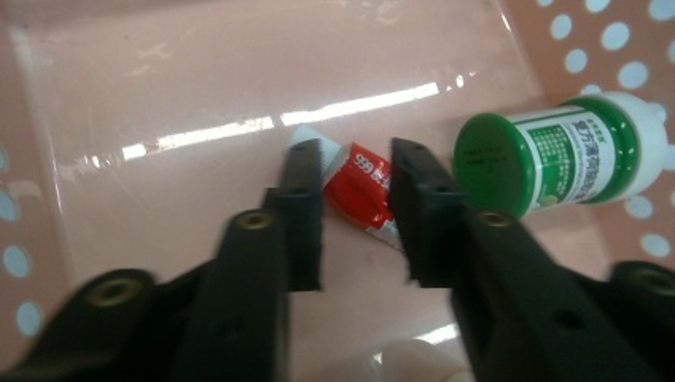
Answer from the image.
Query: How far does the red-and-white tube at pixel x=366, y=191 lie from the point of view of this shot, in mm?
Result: Maybe 113 mm.
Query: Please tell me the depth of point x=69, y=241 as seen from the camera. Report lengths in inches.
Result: Close to 4.4 in.
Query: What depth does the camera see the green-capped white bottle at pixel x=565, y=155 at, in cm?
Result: It's roughly 10.5 cm from the lens.
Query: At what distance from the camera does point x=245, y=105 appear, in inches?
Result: 5.1 in, roughly.
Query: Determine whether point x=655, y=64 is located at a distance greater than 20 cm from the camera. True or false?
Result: false
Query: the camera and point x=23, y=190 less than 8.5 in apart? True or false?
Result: true
